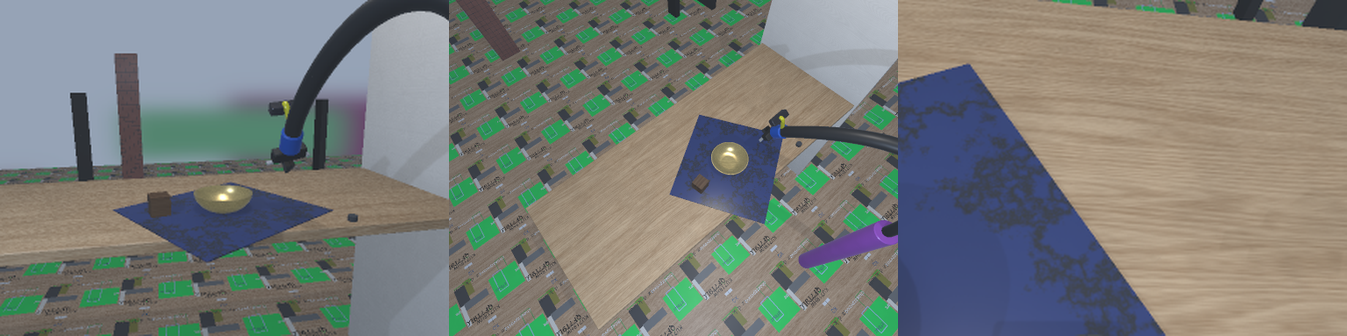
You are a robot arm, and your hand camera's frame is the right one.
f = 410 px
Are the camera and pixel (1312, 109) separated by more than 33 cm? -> yep
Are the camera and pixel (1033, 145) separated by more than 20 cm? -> yep
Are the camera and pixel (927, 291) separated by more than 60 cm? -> nope
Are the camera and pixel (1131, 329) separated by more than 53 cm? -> nope
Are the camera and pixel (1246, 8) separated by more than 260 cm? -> nope
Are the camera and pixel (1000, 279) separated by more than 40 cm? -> nope
